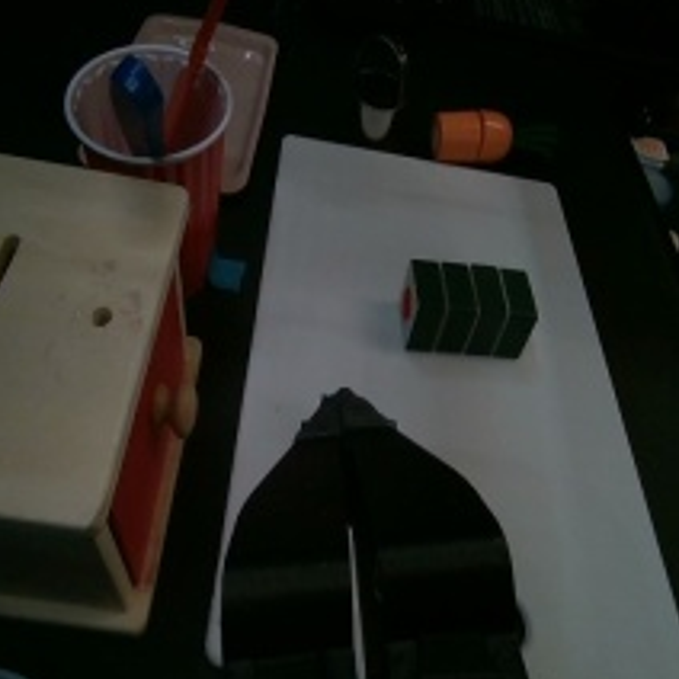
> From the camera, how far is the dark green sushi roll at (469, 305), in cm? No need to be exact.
35 centimeters
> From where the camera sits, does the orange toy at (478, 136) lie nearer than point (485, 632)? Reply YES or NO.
NO
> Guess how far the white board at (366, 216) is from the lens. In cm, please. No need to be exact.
45 centimeters
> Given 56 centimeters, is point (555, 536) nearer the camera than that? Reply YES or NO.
YES
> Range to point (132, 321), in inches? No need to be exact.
9 inches
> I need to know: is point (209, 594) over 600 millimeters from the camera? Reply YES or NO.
NO
